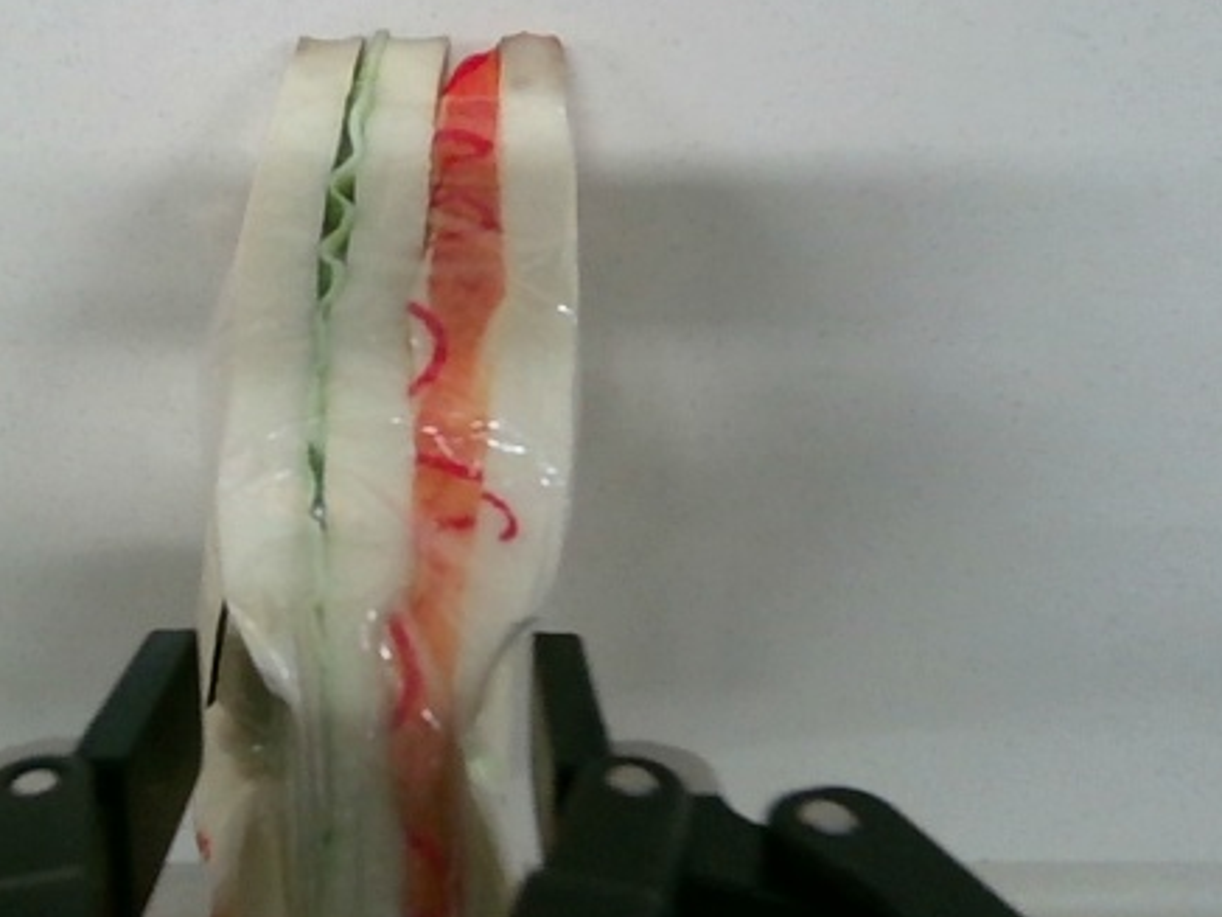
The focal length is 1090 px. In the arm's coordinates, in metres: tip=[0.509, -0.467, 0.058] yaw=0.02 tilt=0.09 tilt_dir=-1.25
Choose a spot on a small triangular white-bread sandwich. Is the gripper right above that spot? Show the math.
Small triangular white-bread sandwich: at (390, 492)
Where the gripper would land: (369, 682)
Offset right in the image ≈ 0.004 m
Offset up in the image ≈ 0.036 m
Image right, in the arm's axes = (cos(yaw), sin(yaw)) = (cos(0.02), sin(0.02)) = (1.000, 0.020)
Image up, in the arm's axes = (-sin(yaw), cos(yaw)) = (-0.020, 1.000)
Move = offset right · image right + offset up · image up = 0.004 · (1.000, 0.020) + 0.036 · (-0.020, 1.000) = (0.003, 0.036) m
Goal = tip + move = (0.509, -0.467) + (0.003, 0.036) = (0.512, -0.431) m
Distance to move = √(0.003² + 0.036²) = 0.036 m
Lined up (within 0.02 m)? 0.036 ≥ 0.02, so no
